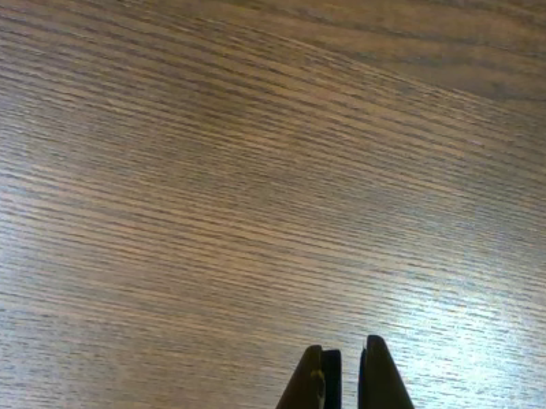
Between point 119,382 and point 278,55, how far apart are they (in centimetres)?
12.4

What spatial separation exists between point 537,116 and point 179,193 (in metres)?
0.108

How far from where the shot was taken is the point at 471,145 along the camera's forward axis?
12.7 cm

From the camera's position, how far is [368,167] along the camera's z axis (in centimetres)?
13.1

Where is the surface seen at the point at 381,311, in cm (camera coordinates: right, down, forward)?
(3.8, 3.7, 15.0)

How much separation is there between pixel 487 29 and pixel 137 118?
0.099 metres

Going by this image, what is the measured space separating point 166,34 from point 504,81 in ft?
0.305

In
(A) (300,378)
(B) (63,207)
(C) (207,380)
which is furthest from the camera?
(C) (207,380)

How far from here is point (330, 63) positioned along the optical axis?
120 millimetres

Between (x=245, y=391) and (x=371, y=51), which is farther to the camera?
(x=245, y=391)

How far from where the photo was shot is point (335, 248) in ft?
0.463

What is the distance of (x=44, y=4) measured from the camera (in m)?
0.117

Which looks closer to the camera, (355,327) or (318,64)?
(318,64)

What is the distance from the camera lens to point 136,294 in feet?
0.490

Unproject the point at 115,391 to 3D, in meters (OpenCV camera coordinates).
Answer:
(-0.055, 0.067, 0.165)

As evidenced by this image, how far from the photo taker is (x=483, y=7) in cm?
11.3

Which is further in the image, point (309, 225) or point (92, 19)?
point (309, 225)

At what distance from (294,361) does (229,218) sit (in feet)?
0.197

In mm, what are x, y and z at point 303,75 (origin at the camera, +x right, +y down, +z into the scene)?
(8, -35, 121)

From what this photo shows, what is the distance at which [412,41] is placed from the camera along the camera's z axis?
0.383 ft

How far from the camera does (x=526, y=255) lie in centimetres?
14.1

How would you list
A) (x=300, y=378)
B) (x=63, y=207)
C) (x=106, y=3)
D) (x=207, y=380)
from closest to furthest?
(x=300, y=378)
(x=106, y=3)
(x=63, y=207)
(x=207, y=380)

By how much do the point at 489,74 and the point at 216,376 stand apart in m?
0.135
